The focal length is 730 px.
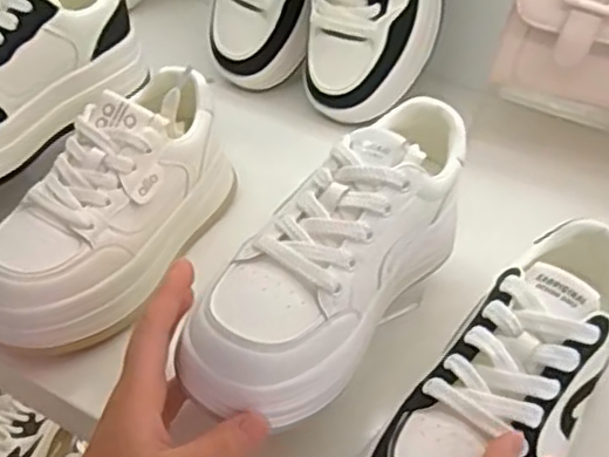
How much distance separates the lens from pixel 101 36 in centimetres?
55.2

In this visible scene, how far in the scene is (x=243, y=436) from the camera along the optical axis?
1.161 feet

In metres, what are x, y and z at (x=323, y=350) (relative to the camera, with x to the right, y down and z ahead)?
(0.010, 0.064, 0.379)

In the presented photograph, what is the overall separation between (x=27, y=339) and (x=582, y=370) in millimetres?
321

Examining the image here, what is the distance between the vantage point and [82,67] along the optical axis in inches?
21.54

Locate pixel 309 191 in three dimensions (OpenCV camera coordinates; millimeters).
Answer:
(2, -19, 406)

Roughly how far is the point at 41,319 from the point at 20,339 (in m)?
0.019

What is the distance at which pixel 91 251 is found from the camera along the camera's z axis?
17.83 inches

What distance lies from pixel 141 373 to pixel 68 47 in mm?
276

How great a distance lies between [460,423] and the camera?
0.371 m

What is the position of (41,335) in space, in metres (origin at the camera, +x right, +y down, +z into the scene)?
(-0.164, 0.067, 0.442)

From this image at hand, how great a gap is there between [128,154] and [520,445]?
0.955 feet

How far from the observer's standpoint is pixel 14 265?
0.437 meters

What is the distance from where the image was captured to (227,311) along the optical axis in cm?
37.4

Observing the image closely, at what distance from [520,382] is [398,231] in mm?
101

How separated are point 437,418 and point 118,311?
0.710ft

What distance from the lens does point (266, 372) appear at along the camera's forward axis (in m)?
0.360

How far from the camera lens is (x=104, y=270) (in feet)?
1.501
